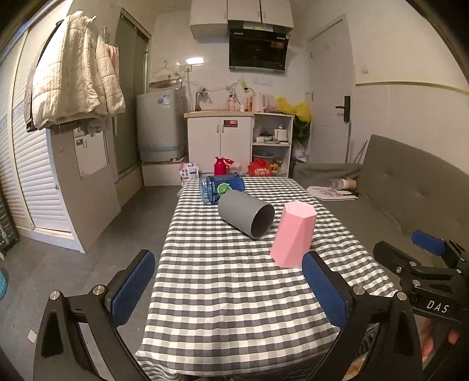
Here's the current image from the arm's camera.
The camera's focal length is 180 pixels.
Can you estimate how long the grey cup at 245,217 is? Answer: 12.0 centimeters
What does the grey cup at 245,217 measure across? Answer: 6.8 centimeters
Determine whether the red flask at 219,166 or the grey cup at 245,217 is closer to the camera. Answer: the grey cup
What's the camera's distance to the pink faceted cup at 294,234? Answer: 24.6 centimeters
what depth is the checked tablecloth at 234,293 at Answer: 22.8 centimeters
